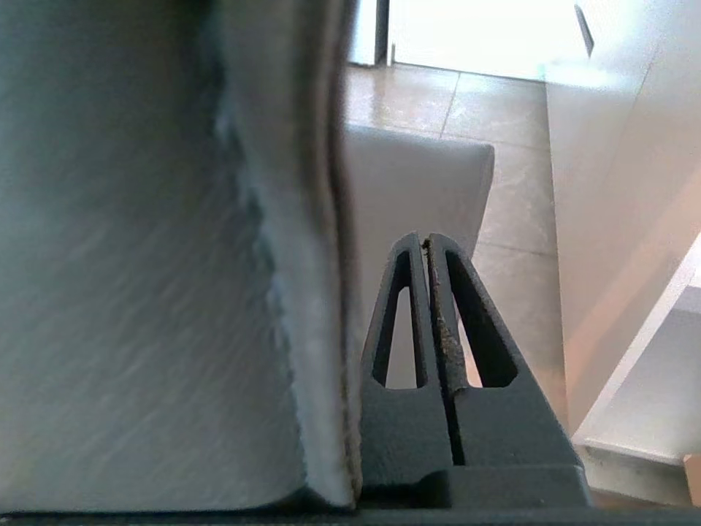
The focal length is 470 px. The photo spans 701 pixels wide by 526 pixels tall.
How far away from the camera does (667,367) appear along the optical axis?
57.8 cm

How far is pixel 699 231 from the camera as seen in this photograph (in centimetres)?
39.9

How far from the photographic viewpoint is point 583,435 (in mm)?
677

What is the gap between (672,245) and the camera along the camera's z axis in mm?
449

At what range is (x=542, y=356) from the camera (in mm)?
928

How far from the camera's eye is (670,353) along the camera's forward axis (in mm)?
578

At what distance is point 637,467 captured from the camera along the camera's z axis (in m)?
0.756

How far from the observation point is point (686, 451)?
2.078ft
